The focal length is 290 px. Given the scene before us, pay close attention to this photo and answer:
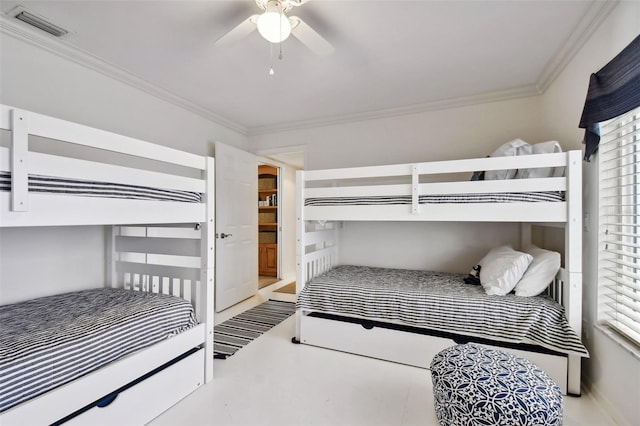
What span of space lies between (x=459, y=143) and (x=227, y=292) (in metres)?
3.12

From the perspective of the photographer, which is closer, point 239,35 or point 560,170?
point 239,35

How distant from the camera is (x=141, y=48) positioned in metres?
2.13

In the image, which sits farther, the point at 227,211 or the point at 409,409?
the point at 227,211

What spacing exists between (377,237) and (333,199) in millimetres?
1122

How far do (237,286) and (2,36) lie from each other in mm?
2899

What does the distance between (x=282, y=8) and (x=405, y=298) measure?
2.02m

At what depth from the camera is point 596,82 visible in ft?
5.43

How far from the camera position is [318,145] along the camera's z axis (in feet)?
12.1

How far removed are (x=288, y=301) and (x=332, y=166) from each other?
1835 mm

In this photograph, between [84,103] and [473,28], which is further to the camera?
[84,103]

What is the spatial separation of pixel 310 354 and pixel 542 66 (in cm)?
302

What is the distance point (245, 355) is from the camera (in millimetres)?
2268

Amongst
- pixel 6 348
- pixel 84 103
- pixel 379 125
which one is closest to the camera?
pixel 6 348

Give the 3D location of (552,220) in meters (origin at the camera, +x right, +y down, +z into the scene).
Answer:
(1.50, 0.05, 1.85)

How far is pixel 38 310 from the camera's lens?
169 cm

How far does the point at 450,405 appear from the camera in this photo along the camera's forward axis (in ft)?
4.32

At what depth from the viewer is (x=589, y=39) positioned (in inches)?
73.1

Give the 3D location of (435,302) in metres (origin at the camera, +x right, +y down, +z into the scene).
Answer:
(0.83, 0.64, 2.05)

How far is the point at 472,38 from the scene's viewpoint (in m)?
2.00

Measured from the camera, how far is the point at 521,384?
125cm

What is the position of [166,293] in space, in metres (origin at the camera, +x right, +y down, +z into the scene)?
(-1.12, 0.59, 2.10)

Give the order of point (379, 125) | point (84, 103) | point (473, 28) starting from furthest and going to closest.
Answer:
point (379, 125) > point (84, 103) > point (473, 28)
